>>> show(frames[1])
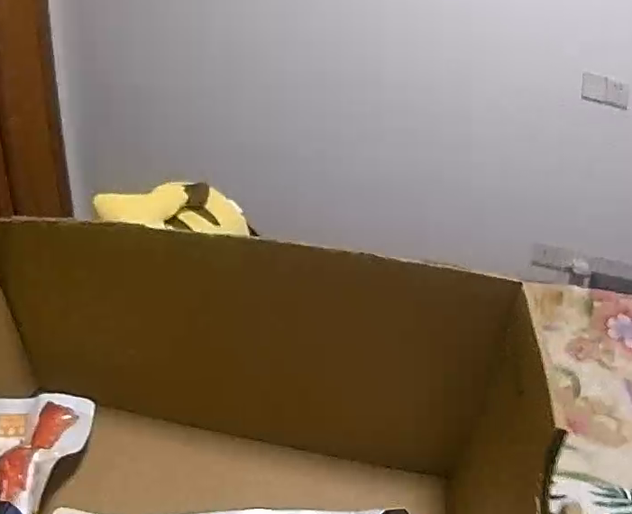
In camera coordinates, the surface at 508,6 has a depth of 1.6 m.
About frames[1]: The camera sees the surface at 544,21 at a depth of 1.6 m.
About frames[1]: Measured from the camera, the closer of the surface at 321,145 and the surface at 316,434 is the surface at 316,434.
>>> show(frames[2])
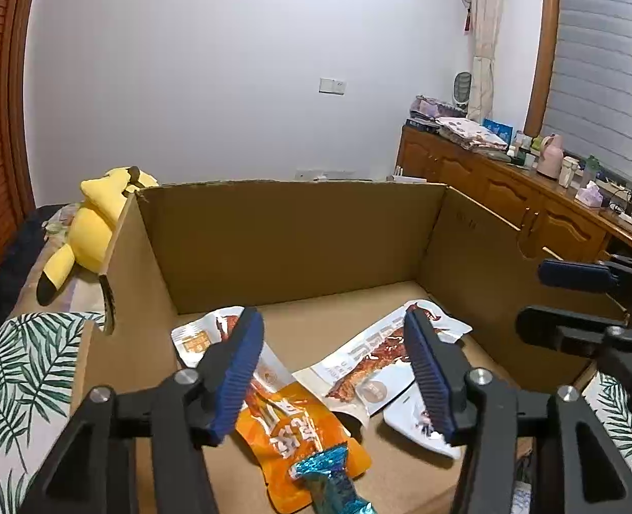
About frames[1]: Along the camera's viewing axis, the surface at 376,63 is 1.8 m out.
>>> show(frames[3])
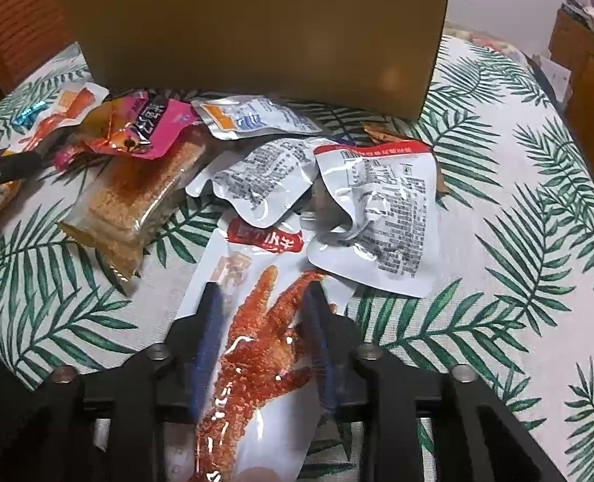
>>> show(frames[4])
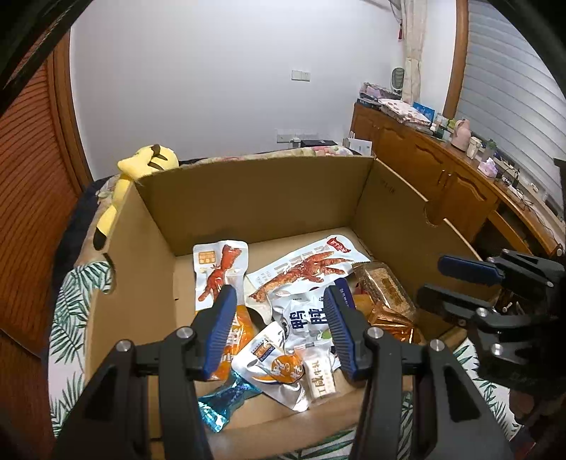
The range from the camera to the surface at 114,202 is 0.6 m.
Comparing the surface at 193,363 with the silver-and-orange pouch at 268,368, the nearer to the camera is the surface at 193,363.
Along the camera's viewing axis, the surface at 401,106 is 1.3 m out.
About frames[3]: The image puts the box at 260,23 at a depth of 0.2 m.
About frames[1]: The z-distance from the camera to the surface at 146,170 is 2.1 m.
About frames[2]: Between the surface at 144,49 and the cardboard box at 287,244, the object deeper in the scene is the surface at 144,49.
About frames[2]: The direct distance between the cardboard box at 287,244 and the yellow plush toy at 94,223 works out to 0.6 m.
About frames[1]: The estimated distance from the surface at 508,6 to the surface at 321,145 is 0.8 m.
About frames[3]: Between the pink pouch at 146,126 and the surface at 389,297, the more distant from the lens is the pink pouch at 146,126.
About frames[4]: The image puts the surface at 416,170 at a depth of 1.3 m.
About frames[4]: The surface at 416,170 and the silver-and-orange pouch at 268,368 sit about 1.6 m from each other.
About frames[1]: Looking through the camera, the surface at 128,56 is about 1.9 m away.
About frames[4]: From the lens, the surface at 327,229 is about 0.3 m away.
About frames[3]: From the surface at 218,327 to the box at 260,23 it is 0.2 m.
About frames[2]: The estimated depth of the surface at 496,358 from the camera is 0.3 m.
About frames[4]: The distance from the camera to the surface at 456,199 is 1.0 m.
